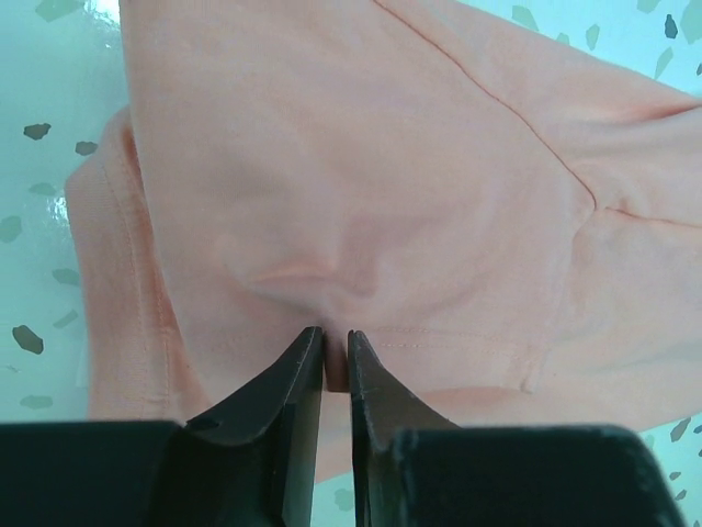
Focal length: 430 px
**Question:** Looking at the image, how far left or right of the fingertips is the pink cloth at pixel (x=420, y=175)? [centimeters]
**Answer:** right: 3.7

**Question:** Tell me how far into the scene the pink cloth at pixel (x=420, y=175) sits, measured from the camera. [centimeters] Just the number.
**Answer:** 19.5

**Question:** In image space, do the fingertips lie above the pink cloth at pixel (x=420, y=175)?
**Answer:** no

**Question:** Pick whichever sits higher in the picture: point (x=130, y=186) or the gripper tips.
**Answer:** point (x=130, y=186)

